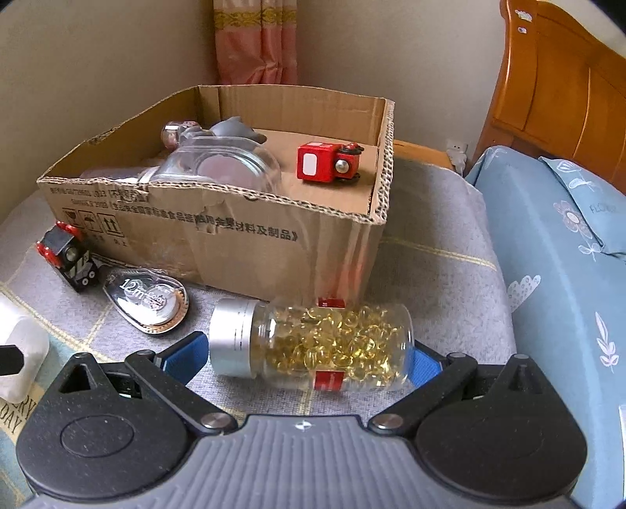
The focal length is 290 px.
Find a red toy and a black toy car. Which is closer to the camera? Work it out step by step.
Red toy: pixel (320, 161), depth ≈ 22.0 cm
Black toy car: pixel (62, 246), depth ≈ 14.6 cm
Depths: 14.6 < 22.0
Closer to the camera: black toy car
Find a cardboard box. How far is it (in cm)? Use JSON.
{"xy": [305, 244], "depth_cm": 13.1}
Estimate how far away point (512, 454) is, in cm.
3.7
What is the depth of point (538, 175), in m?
0.622
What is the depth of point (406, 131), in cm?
100.6
